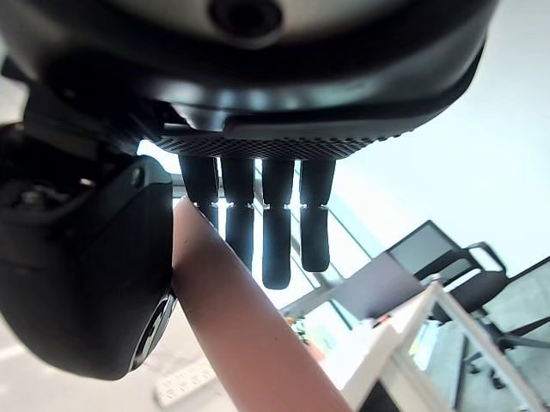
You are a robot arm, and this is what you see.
- please estimate depth for point (244, 295)
Answer in cm. Tell me briefly.
- Maybe 8.6cm.
- Is point (314, 202) more distant from the camera than 20cm?
- No.
- What's the spatial distance between point (269, 280) and point (265, 154) in cm? Tell me briefly.
- Somewhere around 7.2cm.
- how far apart point (265, 130) and point (271, 146)
Answer in cm. Tell me briefly.
- It's about 1.8cm.
- Camera distance of point (271, 146) in cm? Tell me briefly.
- It's 7.9cm away.
- Less than 3.2cm between the lens and point (265, 130)?
- No.
- How far from the camera would you say point (271, 312) is in cm? Tell me briefly.
- Approximately 8.2cm.
